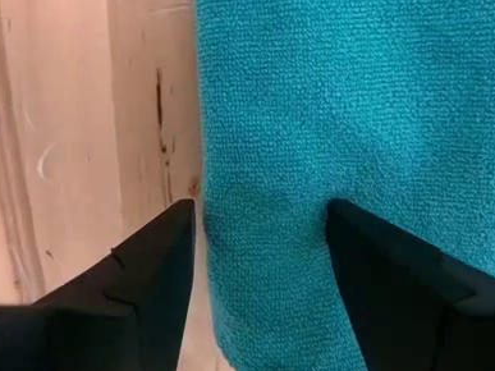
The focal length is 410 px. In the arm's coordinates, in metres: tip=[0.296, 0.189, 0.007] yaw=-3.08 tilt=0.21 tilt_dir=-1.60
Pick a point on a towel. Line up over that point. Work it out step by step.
Towel: pixel (416, 40)
Spot straight below the gripper: (264, 218)
Gap right in the image ~ 0.038 m
Gap up in the image ~ 0.046 m
Image right, in the arm's axes = (cos(yaw), sin(yaw)) = (cos(-3.08), sin(-3.08)) = (-0.998, -0.062)
Image up, in the arm's axes = (-sin(yaw), cos(yaw)) = (0.062, -0.998)
Move = gap right * image right + gap up * image up = 0.038 * (-0.998, -0.062) + 0.046 * (0.062, -0.998) = (-0.035, -0.048) m
Goal = tip + move = (0.296, 0.189) + (-0.035, -0.048) = (0.261, 0.141) m
Length of the move = sqrt((-0.035)**2 + (-0.048)**2) = 0.059 m
Lined up already (within 0.02 m)? 0.059 >= 0.02, so no
